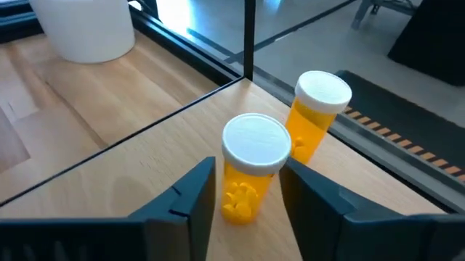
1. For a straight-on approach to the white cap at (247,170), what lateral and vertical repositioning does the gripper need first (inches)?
0.2 inches to the left, 0.5 inches up
